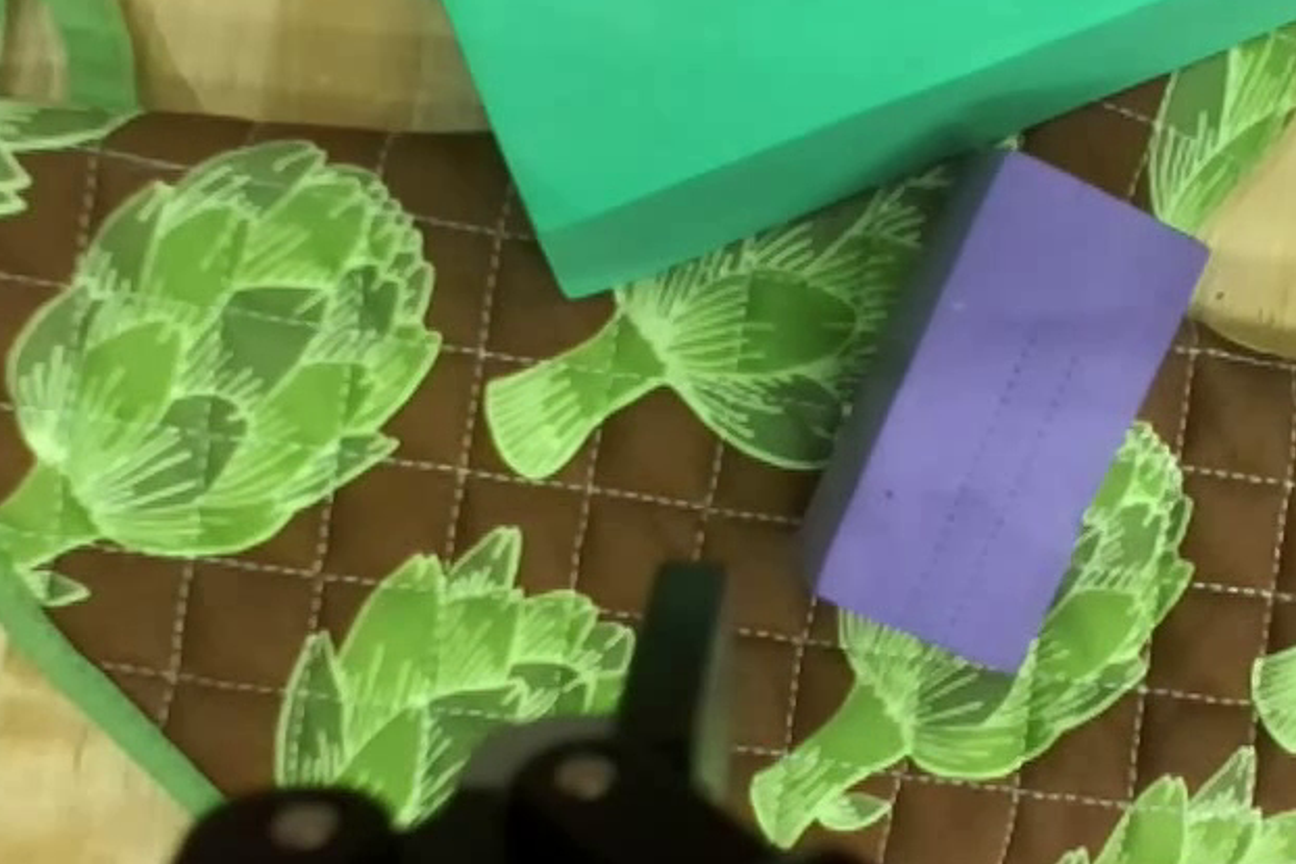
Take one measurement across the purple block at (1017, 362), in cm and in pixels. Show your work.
Actual size ≈ 7.6 cm
Opposite edges: (895, 627), (1097, 190)
Size in pixels = √((1097 − 895)² + (627 − 190)²) = 481 px
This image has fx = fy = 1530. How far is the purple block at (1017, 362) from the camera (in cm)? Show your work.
Depth = focal length × actual size / size in pixels = 1530 × 7.6 / 481 = 24.2 cm
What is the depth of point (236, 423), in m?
0.261
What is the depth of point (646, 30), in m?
0.231
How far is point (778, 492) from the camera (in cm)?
28.0
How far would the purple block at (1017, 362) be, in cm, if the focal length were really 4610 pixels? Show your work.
Depth = focal length × actual size / size in pixels = 4610 × 7.6 / 481 = 72.8 cm
